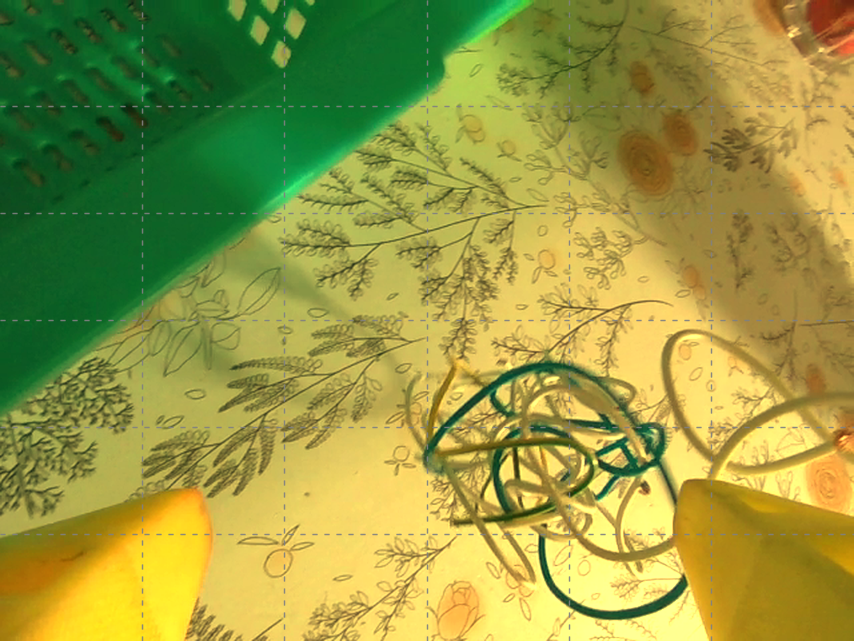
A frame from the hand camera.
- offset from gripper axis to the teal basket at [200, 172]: Left: 3.4cm / up: 5.9cm
